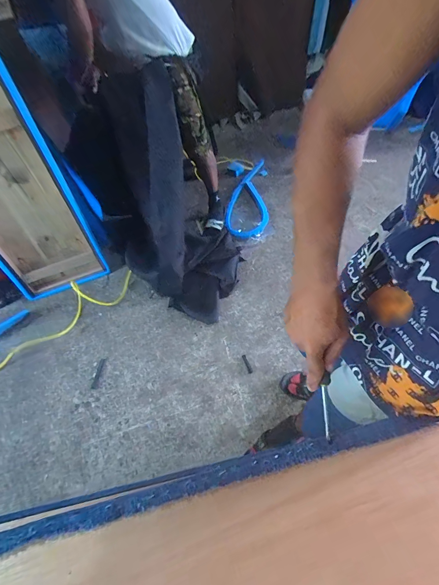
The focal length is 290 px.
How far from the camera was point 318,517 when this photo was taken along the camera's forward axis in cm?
38.8

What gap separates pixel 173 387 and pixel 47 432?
19.87 inches

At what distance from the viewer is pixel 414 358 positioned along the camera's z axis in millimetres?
432

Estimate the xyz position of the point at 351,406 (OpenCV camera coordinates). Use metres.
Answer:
(0.247, 0.214, 0.542)

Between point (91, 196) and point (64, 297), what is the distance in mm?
611

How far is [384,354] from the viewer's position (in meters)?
0.469

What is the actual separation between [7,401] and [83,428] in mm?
378

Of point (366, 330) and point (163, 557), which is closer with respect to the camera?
point (163, 557)

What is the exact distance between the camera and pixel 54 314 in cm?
145.4

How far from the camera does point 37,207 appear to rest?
4.165 ft

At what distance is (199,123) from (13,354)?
139.0cm

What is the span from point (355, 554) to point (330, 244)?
0.394 meters

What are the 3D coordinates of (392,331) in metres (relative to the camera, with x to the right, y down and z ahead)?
(0.271, 0.062, 0.454)

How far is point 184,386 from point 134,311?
1.498 feet

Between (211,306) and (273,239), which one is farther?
(273,239)

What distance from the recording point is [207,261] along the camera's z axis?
150.0 cm

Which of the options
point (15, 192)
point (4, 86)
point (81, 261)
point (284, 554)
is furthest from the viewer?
point (81, 261)

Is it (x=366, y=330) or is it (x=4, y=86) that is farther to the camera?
(x=4, y=86)

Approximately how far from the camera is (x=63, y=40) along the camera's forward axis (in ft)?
6.484

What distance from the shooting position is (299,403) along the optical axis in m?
1.107

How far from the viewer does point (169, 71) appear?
1244 millimetres

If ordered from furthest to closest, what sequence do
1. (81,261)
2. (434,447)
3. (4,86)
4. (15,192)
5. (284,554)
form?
(81,261)
(15,192)
(4,86)
(434,447)
(284,554)

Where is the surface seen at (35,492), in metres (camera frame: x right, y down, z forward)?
(-0.636, 0.691, 1.001)
